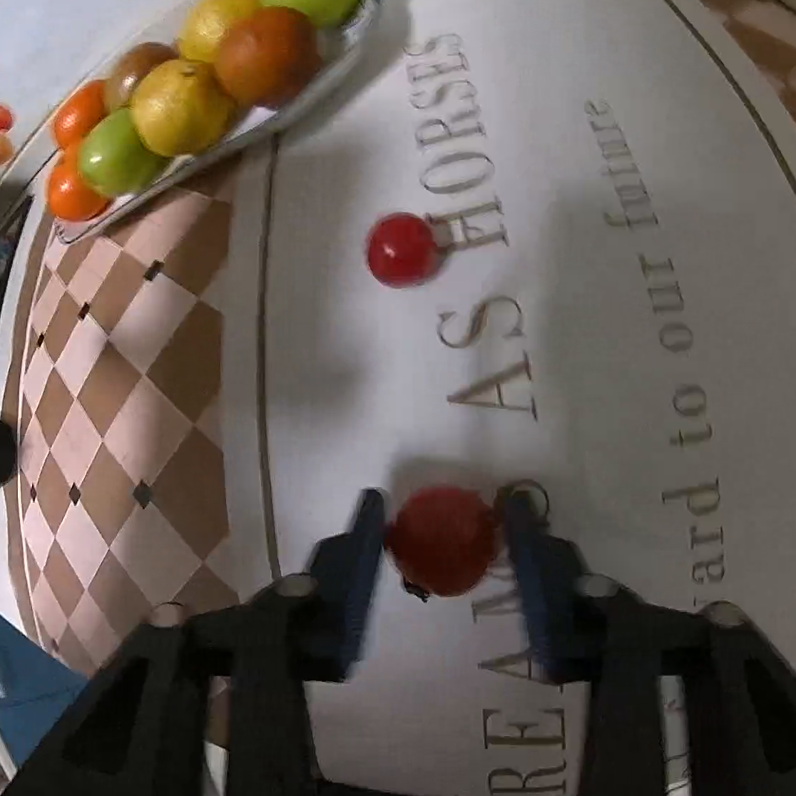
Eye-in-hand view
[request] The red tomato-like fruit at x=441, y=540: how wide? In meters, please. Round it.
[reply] About 0.03 metres
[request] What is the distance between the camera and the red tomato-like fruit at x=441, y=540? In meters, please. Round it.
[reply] About 0.11 metres
